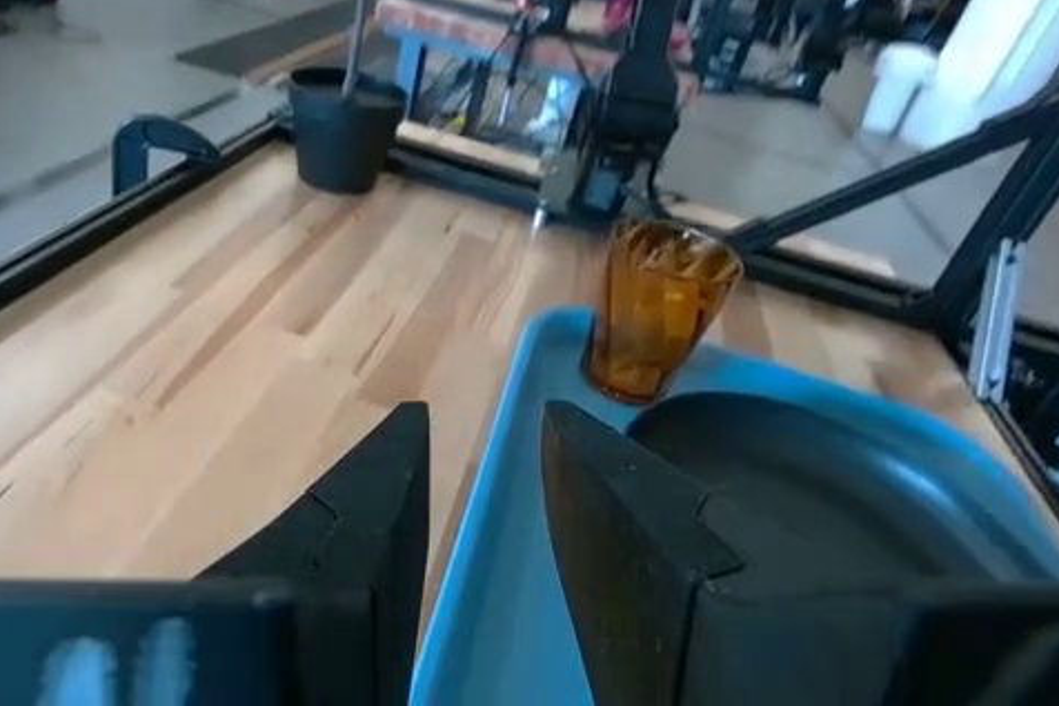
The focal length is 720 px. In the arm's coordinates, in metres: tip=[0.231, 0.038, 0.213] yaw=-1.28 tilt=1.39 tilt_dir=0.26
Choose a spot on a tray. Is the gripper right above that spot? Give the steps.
Tray: pixel (499, 658)
Going straight down, the gripper lands: below the picture
Offset right in the picture ≈ 0.064 m
Offset up in the picture ≈ 0.120 m
Picture right, in the arm's axes = (cos(yaw), sin(yaw)) = (cos(-1.28), sin(-1.28)) = (0.287, -0.958)
Picture up, in the arm's axes = (-sin(yaw), cos(yaw)) = (0.958, 0.287)
Move = offset right × picture right + offset up × picture up = 0.064 × (0.287, -0.958) + 0.120 × (0.958, 0.287) = (0.133, -0.027) m
Target = tip + move = (0.231, 0.038) + (0.133, -0.027) = (0.364, 0.011) m
Length of the move = √(0.133² + (-0.027)²) = 0.136 m
Lined up (within 0.02 m)? 0.136 ≥ 0.02, so no
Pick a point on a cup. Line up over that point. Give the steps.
Cup: pixel (672, 270)
Going straight down, the gripper lands: below the picture
Offset right in the picture ≈ 0.173 m
Offset up in the picture ≈ 0.334 m
Picture right, in the arm's axes = (cos(yaw), sin(yaw)) = (cos(-1.28), sin(-1.28)) = (0.287, -0.958)
Picture up, in the arm's axes = (-sin(yaw), cos(yaw)) = (0.958, 0.287)
Move = offset right × picture right + offset up × picture up = 0.173 × (0.287, -0.958) + 0.334 × (0.958, 0.287) = (0.370, -0.070) m
Target = tip + move = (0.231, 0.038) + (0.370, -0.070) = (0.601, -0.032) m
Length of the move = √(0.370² + (-0.070)²) = 0.377 m
Already lined up (within 0.02 m)? 0.377 ≥ 0.02, so no
